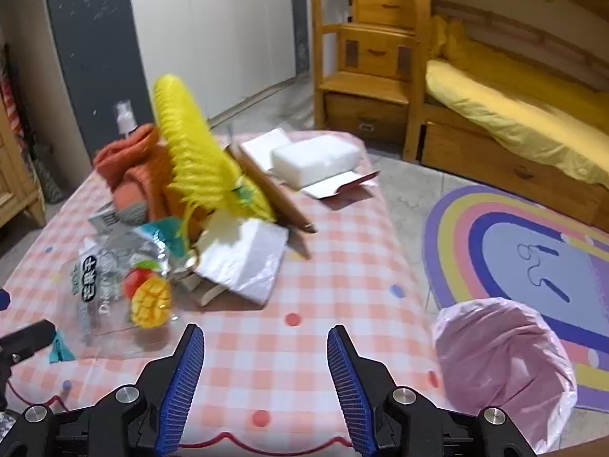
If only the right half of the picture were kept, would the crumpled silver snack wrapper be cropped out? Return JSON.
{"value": "yes"}
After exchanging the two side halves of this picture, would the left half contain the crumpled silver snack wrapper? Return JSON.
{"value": "no"}
